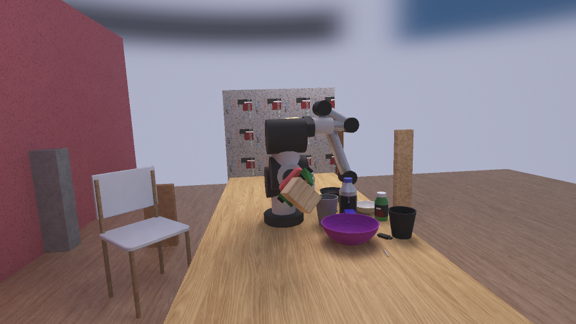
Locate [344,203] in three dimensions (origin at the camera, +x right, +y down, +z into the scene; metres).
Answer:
(0.199, 0.146, 1.094)

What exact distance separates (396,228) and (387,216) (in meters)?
0.161

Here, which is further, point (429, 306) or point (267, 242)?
point (267, 242)

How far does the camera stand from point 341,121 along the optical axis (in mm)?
1212

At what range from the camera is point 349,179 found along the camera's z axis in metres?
1.091

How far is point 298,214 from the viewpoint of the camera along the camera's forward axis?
1069mm

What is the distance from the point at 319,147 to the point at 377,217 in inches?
36.30

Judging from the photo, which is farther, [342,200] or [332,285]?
[342,200]

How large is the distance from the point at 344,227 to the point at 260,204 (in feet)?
1.511

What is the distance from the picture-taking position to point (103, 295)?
2.145 metres

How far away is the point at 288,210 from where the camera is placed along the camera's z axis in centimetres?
106.8

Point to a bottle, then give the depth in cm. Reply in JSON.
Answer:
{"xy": [381, 207], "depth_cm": 106.5}

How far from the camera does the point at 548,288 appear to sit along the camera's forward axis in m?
2.046

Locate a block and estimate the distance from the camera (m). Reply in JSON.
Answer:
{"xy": [301, 195], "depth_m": 0.742}

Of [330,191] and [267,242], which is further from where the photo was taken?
[330,191]

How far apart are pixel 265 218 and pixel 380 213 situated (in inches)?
15.69

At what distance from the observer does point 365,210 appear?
114.0 cm

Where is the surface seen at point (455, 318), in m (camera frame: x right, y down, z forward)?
(0.305, 0.285, 0.563)

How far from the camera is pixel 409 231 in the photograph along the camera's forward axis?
2.985ft
